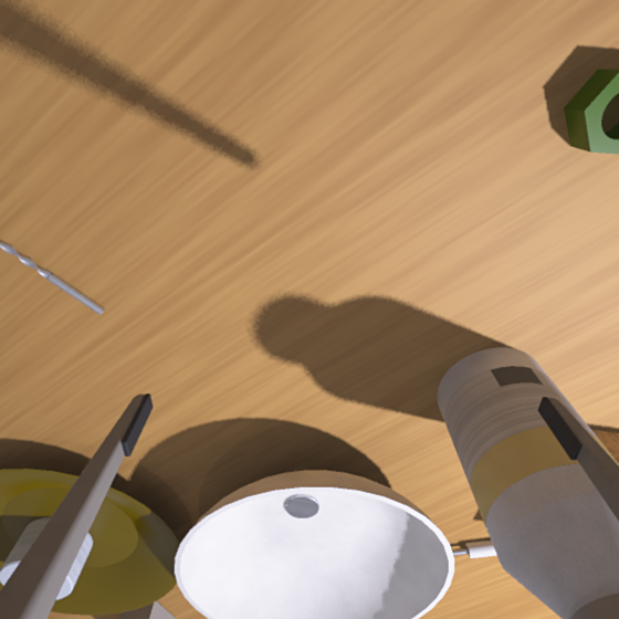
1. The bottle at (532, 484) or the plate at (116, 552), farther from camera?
The plate.
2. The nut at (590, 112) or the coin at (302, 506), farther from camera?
The coin.
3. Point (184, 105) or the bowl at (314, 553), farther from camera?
The bowl at (314, 553).
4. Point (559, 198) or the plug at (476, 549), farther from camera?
The plug at (476, 549).
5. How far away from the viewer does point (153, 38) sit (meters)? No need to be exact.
Its depth is about 0.14 meters.
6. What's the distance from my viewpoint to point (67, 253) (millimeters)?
Estimated at 182 millimeters.
